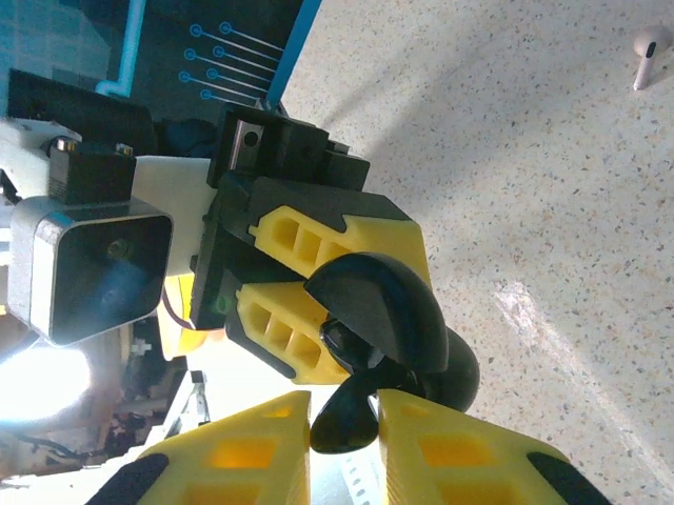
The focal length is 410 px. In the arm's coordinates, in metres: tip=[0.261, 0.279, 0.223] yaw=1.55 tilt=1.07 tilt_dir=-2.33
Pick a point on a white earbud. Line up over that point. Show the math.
White earbud: pixel (654, 39)
Going straight down, the gripper lands at: (344, 409)
Offset right in the image ≈ 0.017 m
Offset up in the image ≈ 0.171 m
Image right, in the arm's axes = (cos(yaw), sin(yaw)) = (cos(1.55), sin(1.55)) = (0.021, 1.000)
Image up, in the arm's axes = (-sin(yaw), cos(yaw)) = (-1.000, 0.021)
Move = offset right × image right + offset up × image up = 0.017 × (0.021, 1.000) + 0.171 × (-1.000, 0.021) = (-0.171, 0.021) m
Goal = tip + move = (0.261, 0.279) + (-0.171, 0.021) = (0.090, 0.300) m
Length of the move = √((-0.171)² + 0.021²) = 0.172 m
Lined up before moving (within 0.02 m)? 0.172 ≥ 0.02, so no
